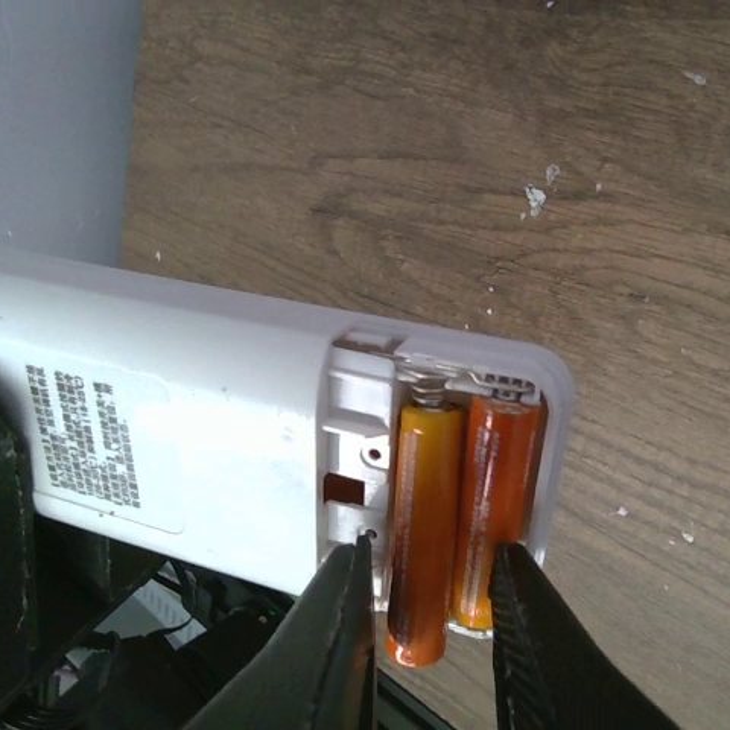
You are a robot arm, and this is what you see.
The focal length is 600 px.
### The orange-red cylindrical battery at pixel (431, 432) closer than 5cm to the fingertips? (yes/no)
Yes.

